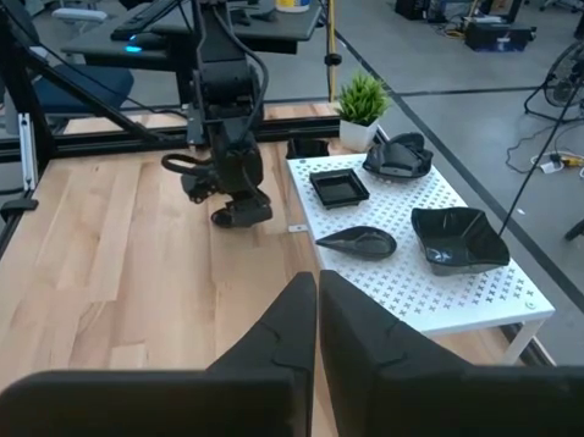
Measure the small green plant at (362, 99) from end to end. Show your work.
Actual size ≈ 10.6 cm
Edge pixels: (343, 119), (380, 82)
Size in the image = √((380 - 343)² + (119 - 82)²) = 52 px
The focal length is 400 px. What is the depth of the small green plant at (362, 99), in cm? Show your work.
Distance = focal length · actual size / size in the image = 400 · 10.6 / 52 = 81.5 cm
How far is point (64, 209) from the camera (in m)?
0.720
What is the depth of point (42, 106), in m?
0.870
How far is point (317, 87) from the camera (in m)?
3.099
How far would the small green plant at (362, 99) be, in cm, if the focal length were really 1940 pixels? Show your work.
Distance = focal length · actual size / size in the image = 1940 · 10.6 / 52 = 395.5 cm
